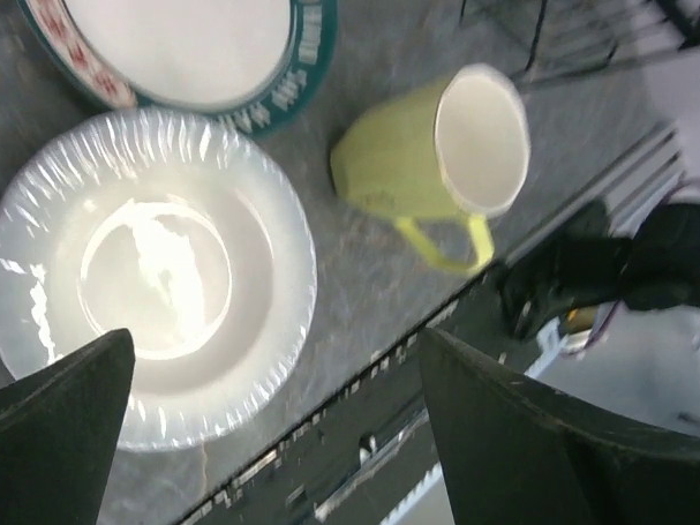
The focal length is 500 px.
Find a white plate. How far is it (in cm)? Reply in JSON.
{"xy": [150, 219], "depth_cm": 28.9}
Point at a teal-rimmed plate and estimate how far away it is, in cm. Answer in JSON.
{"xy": [133, 68], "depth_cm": 28.3}
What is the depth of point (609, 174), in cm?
56.7
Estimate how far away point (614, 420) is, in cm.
8.2
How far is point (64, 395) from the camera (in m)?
0.101
